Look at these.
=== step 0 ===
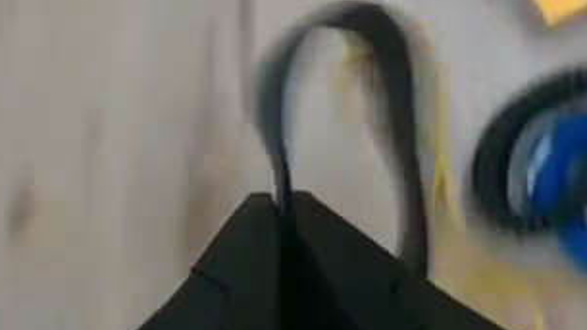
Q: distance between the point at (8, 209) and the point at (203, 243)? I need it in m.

0.073m

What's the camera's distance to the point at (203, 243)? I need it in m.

0.208m

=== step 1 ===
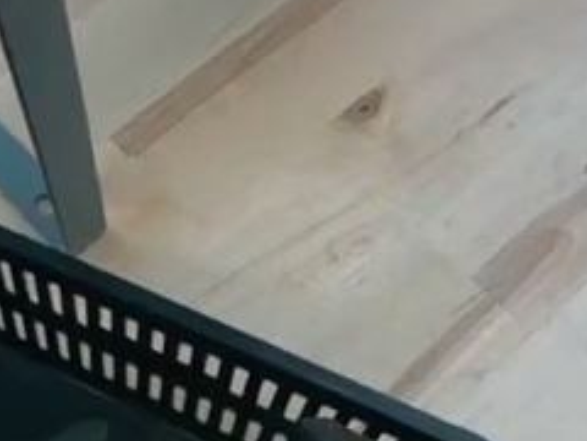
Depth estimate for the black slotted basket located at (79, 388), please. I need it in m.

0.210m

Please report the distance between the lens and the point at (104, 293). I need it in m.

0.171m

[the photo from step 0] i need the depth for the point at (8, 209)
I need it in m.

0.216m

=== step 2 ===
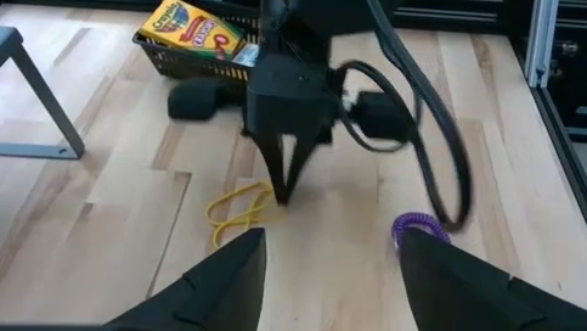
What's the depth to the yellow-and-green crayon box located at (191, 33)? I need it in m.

0.440m

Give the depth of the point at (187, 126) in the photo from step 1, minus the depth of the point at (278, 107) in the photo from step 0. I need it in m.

0.048m

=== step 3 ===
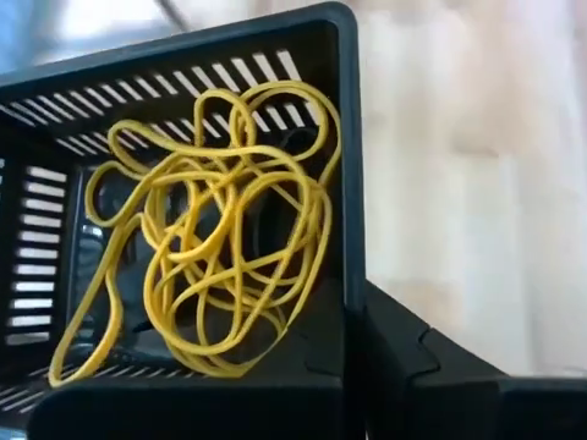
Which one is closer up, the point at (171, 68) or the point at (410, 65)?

The point at (171, 68)

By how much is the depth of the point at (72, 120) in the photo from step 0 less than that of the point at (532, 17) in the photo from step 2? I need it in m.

0.255m

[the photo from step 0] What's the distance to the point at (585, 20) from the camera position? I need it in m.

0.200m

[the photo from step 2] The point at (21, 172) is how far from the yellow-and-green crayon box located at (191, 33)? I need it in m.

0.221m

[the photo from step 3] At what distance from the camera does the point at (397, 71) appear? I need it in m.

0.304m

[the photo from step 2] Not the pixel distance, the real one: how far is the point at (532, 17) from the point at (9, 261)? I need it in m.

0.599m

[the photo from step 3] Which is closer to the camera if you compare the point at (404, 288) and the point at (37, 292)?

The point at (37, 292)

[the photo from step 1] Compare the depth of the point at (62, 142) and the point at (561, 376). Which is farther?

The point at (561, 376)

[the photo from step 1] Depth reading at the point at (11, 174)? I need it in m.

0.240m

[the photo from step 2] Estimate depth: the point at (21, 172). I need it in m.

0.377m

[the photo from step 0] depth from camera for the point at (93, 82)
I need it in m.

0.216m

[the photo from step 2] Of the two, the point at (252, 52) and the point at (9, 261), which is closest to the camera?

The point at (9, 261)

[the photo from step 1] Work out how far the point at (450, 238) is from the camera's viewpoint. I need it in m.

0.247m

